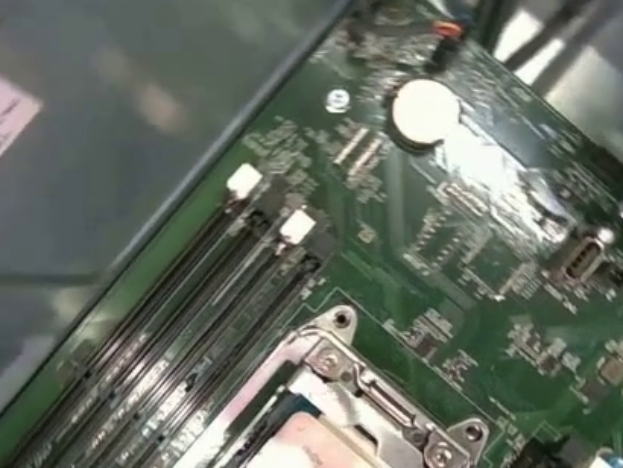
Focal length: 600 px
the green motherboard at (547, 339) depth estimate: 193 millimetres.
camera depth of the round coin battery at (424, 105): 192 millimetres.
point-to-point distance the cpu at (281, 465)–the point at (90, 312): 77 millimetres.
the point at (546, 2) range from camera: 218 millimetres.
